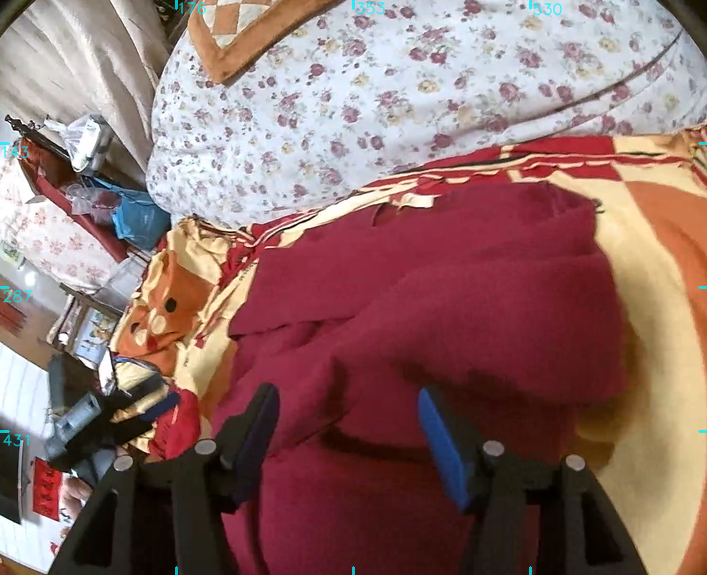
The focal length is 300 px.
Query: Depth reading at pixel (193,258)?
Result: 62 cm
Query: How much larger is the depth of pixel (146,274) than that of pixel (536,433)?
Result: 55 cm
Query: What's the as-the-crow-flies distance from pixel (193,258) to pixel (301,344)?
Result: 50 cm
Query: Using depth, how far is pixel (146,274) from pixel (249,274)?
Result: 43 cm
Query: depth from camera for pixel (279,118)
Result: 45 cm
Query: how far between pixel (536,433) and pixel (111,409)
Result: 32 cm
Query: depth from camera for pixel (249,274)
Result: 48 cm
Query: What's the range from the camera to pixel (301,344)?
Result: 26 cm
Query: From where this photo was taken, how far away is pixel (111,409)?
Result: 18 cm
